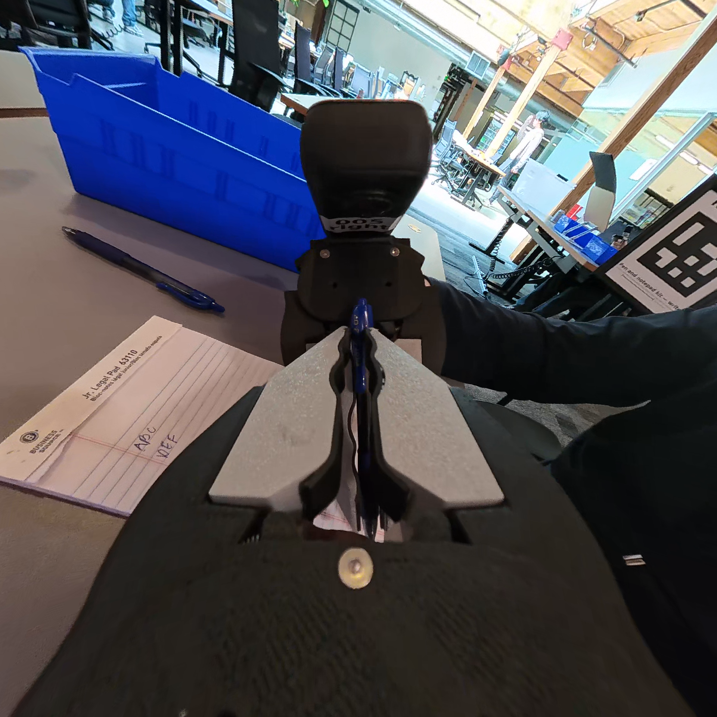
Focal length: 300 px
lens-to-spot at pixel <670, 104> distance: 372.4 centimetres
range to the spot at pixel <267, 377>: 23.6 centimetres
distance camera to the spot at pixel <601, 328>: 36.7 centimetres
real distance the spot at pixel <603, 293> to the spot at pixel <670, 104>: 393.7 centimetres
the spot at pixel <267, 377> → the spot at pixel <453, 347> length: 19.6 centimetres
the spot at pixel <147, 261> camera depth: 27.1 centimetres
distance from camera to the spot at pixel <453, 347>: 32.3 centimetres
